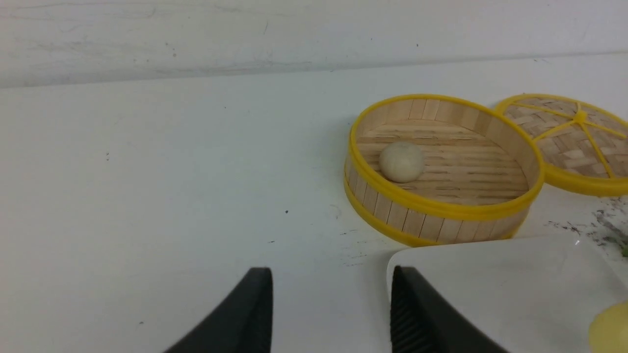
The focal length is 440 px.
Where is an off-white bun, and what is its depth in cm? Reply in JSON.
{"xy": [402, 165], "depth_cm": 50.6}
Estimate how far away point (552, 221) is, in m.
0.531
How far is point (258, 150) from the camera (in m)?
0.595
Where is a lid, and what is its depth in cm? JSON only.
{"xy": [579, 134], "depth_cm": 61.0}
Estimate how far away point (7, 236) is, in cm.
46.2
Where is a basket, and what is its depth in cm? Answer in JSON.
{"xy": [400, 210], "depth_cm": 46.4}
